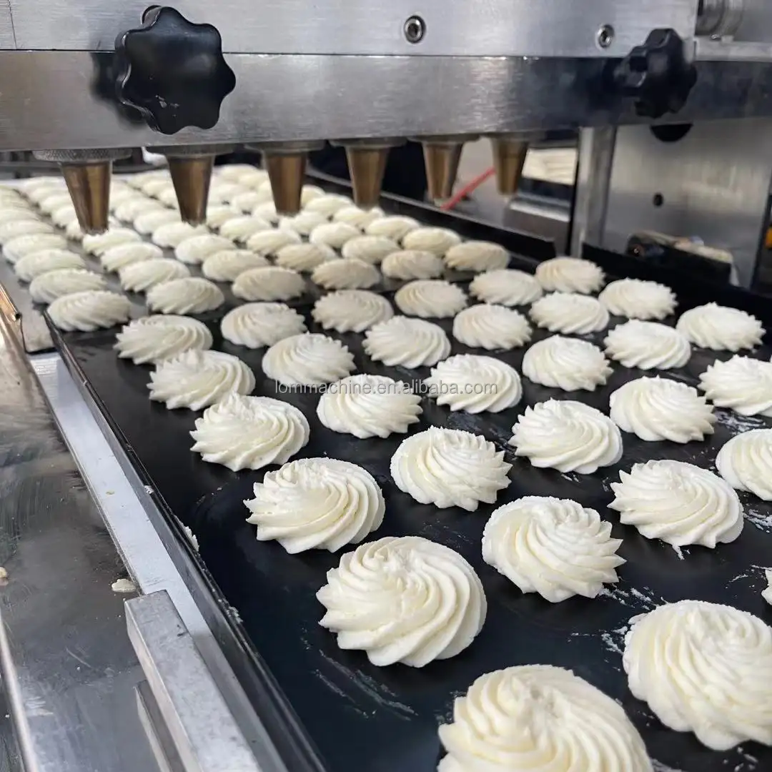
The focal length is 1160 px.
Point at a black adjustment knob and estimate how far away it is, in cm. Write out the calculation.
Location: (172, 71)
Edge pixels: (143, 18), (211, 127)
Apparent span = sqrt((211 - 143)**2 + (127 - 18)**2) = 128 px
Actual span ~ 6.1 cm
Distance from the camera = focal length * actual span / apparent span = 1160 * 6.1 / 128 = 55.3 cm
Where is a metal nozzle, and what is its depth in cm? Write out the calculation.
Location: (87, 182)
Edge pixels: (77, 150), (103, 232)
Apparent span = sqrt((103 - 77)**2 + (232 - 150)**2) = 86 px
Actual span ~ 5.0 cm
Distance from the camera = focal length * actual span / apparent span = 1160 * 5.0 / 86 = 67.4 cm
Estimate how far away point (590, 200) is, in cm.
94.2
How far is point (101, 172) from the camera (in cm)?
67.1
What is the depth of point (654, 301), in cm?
85.2
